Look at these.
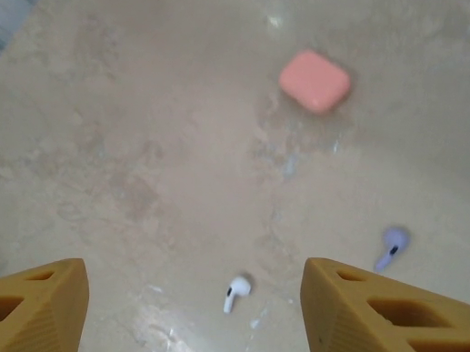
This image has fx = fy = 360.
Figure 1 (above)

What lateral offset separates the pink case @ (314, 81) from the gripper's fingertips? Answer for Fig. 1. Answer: 10.4 cm right
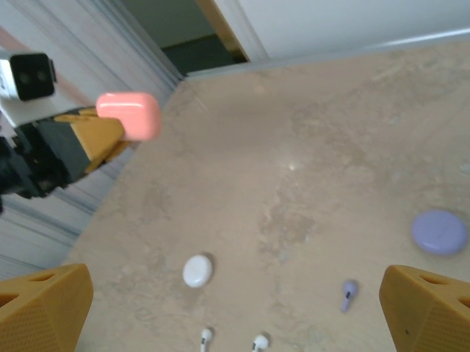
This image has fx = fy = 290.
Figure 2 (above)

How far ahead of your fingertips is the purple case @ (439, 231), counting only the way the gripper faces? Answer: 17.5 cm
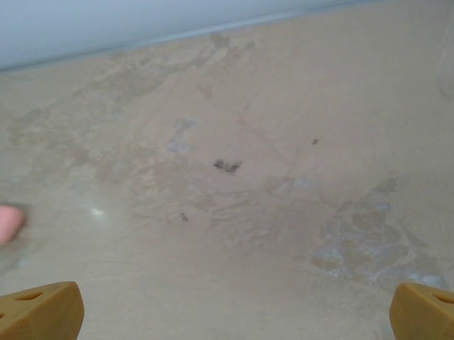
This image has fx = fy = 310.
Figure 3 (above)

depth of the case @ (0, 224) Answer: 33.8 cm
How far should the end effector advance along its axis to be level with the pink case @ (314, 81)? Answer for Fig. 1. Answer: 24.0 cm
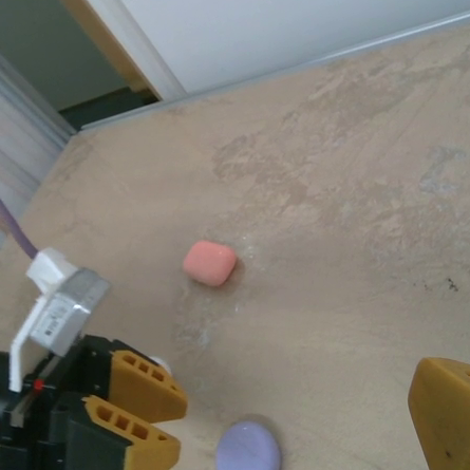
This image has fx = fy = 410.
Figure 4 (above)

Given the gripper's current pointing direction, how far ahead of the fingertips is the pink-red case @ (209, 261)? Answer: 30.6 cm
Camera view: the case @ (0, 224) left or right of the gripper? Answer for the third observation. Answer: left
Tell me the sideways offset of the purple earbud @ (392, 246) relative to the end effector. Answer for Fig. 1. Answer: 14.1 cm right
